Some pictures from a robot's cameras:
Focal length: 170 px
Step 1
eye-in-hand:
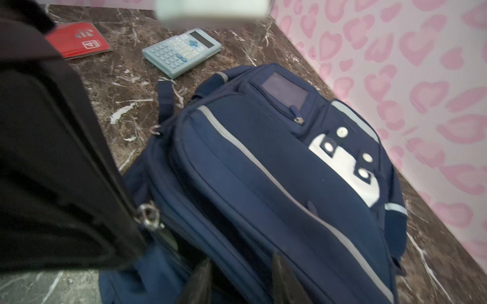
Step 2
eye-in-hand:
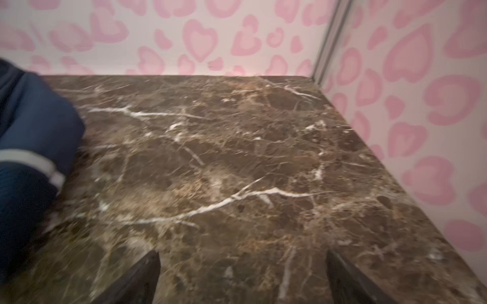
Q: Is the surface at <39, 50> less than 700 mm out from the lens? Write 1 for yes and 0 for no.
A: 1
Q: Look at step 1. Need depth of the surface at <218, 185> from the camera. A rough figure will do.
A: 119 mm
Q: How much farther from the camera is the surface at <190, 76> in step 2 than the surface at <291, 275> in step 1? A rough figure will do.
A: 300 mm
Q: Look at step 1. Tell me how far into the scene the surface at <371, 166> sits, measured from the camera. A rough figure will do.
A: 286 mm
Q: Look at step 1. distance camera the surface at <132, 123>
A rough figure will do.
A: 276 mm
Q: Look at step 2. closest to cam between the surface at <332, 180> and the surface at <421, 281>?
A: the surface at <421, 281>
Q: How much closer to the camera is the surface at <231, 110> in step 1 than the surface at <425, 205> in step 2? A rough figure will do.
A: 58 mm
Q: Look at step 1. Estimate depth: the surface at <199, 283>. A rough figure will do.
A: 68 mm
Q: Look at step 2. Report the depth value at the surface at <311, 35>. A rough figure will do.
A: 396 mm
